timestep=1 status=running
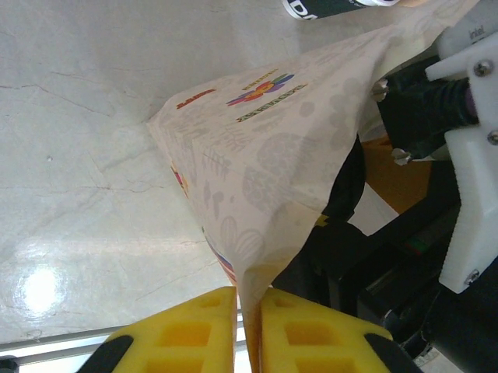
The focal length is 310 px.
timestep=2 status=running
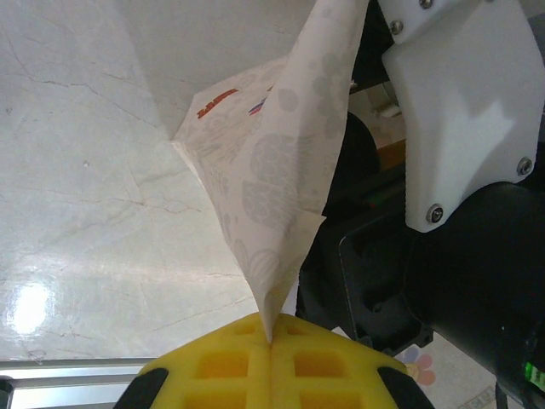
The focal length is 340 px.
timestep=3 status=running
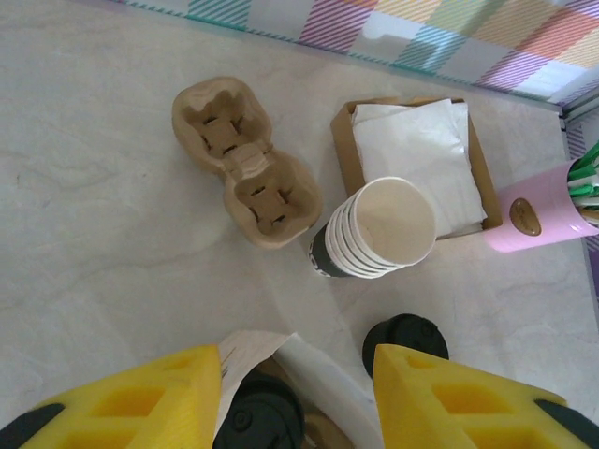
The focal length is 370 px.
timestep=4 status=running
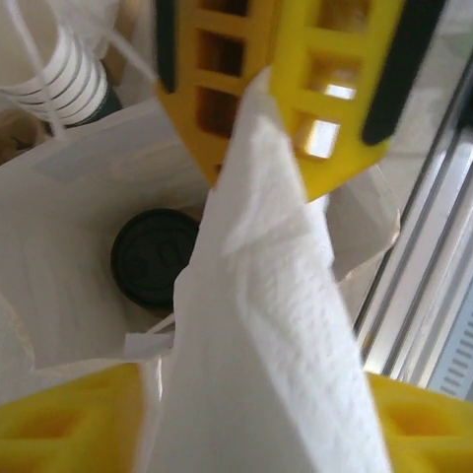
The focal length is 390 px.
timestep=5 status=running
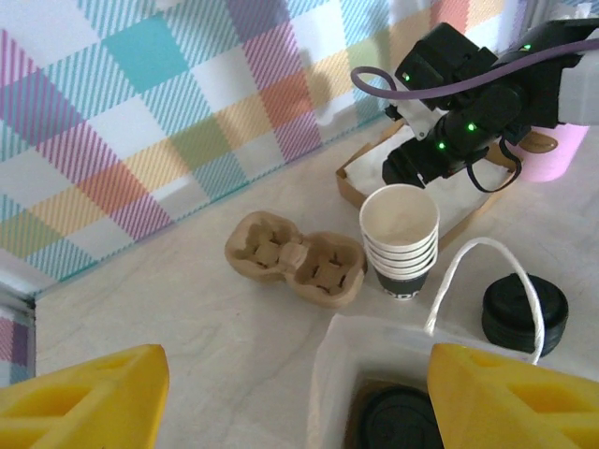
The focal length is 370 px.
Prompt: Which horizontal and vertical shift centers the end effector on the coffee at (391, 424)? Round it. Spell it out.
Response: Right four inches, down nine inches.

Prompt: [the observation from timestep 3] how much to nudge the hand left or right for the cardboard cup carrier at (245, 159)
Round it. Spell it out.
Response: Left two inches.

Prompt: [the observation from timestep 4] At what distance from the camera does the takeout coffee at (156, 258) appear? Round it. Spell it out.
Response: Thirteen inches.

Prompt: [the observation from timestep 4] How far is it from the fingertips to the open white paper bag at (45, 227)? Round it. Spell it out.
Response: Nine inches.

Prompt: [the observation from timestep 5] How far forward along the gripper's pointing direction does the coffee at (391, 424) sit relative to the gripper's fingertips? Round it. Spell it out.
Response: Six inches.

